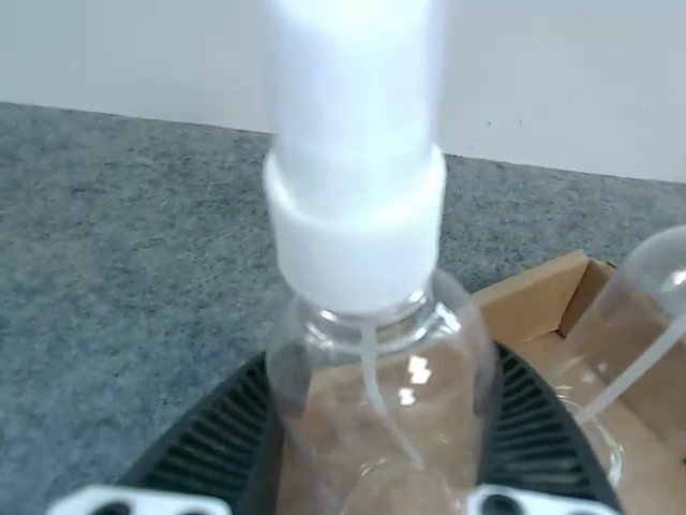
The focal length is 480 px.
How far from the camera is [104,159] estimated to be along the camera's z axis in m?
0.244

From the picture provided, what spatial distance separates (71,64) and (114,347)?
0.166 metres

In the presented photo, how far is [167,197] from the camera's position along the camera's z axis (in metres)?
0.231

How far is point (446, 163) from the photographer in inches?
10.77

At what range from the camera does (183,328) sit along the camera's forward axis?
7.26 inches

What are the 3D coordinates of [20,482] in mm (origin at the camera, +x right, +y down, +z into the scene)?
(-100, 67, 143)

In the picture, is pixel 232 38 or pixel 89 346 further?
pixel 232 38

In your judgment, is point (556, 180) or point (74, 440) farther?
point (556, 180)

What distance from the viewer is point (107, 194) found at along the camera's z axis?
0.747 ft

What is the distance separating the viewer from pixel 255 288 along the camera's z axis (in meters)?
0.201

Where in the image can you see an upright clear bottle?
(376, 398)

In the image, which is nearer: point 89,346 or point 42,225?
point 89,346

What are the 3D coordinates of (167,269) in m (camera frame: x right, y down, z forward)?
(-0.078, 0.005, 0.202)

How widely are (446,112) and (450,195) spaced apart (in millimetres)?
48

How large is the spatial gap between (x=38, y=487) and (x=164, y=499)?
0.103 metres

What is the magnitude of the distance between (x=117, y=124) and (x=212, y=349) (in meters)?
0.157

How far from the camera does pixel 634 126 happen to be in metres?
0.265

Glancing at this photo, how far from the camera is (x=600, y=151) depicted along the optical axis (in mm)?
277
